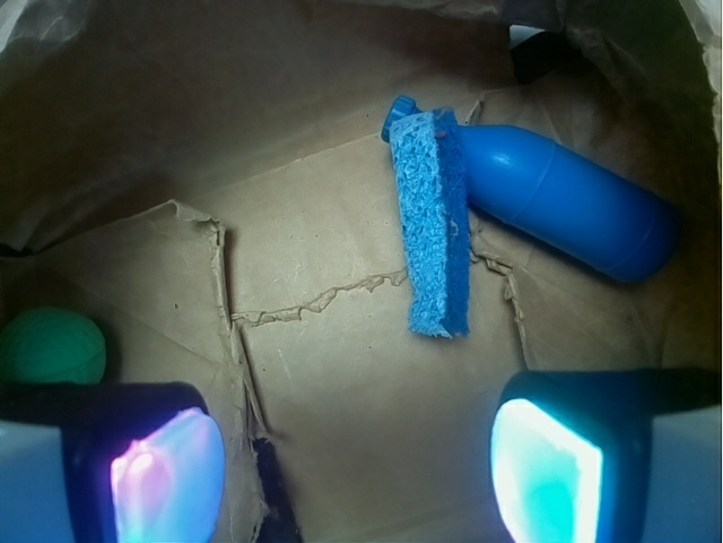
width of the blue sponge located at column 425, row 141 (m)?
0.020 metres

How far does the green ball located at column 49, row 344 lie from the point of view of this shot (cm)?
12.7 centimetres

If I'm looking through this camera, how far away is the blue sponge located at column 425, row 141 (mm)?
108 millimetres

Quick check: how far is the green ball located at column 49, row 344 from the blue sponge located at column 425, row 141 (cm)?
14.6 centimetres

